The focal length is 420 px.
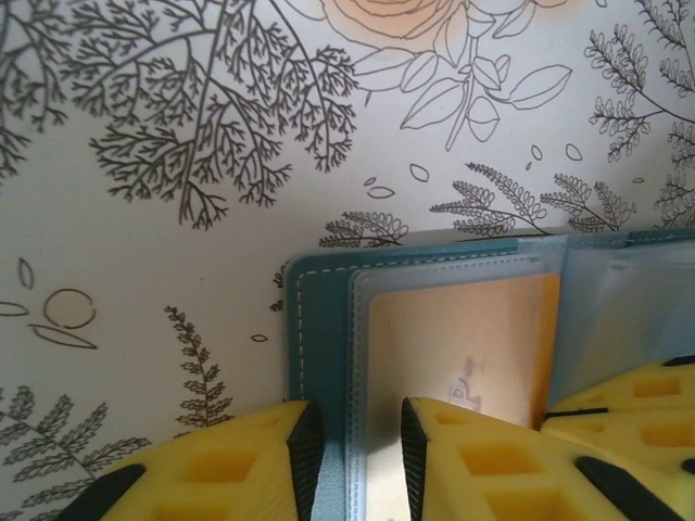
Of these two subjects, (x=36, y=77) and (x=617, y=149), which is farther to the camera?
(x=617, y=149)

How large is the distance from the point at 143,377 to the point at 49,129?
45 mm

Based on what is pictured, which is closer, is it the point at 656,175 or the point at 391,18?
the point at 391,18

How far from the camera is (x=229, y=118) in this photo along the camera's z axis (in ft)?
0.25

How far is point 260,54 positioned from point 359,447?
85mm

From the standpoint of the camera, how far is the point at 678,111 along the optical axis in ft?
0.41

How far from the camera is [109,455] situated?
0.08 m

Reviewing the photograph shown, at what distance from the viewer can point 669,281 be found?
0.12 m

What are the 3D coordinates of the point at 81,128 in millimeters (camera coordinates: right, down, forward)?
(-43, -21, 67)

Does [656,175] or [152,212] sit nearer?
[152,212]

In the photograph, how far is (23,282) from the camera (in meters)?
0.07

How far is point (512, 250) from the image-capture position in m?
0.10

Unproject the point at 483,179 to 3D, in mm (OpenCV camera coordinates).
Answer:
(32, -19, 101)

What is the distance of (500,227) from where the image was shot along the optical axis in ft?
0.35

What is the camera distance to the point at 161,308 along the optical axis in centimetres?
7.8

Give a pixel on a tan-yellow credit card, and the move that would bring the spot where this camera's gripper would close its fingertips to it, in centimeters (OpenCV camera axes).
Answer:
[456, 326], offset (2.3, -1.9, 0.5)

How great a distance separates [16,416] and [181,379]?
27mm

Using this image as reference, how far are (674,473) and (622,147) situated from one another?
8.4cm
